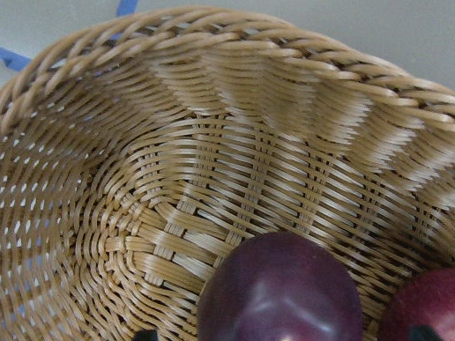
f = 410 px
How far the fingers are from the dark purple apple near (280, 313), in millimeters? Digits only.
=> 9
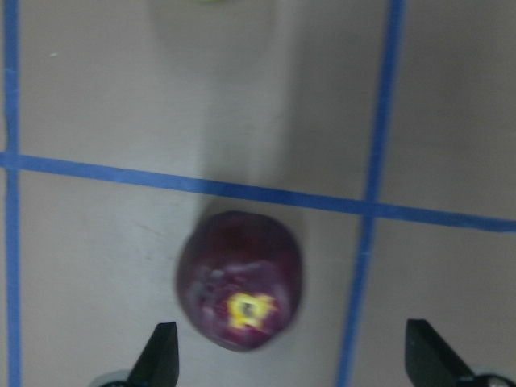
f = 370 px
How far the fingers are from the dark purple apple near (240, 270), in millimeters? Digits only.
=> 42
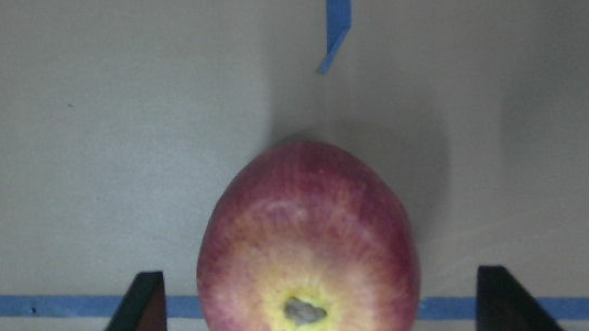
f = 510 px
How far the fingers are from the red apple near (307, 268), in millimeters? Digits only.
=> 9
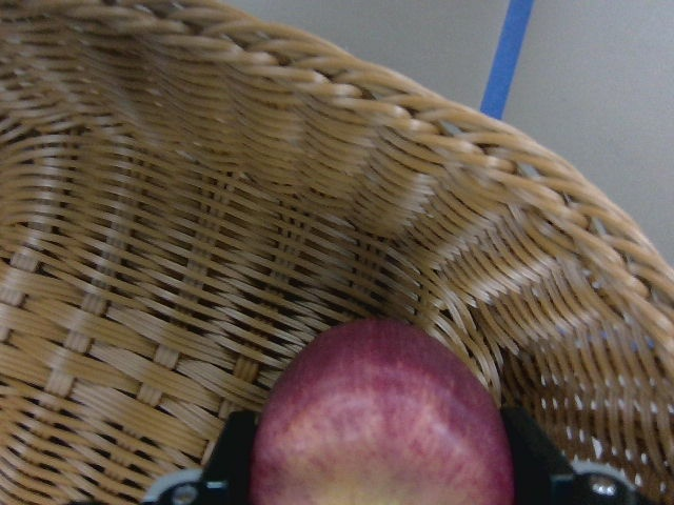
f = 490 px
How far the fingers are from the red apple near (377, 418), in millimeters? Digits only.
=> 38
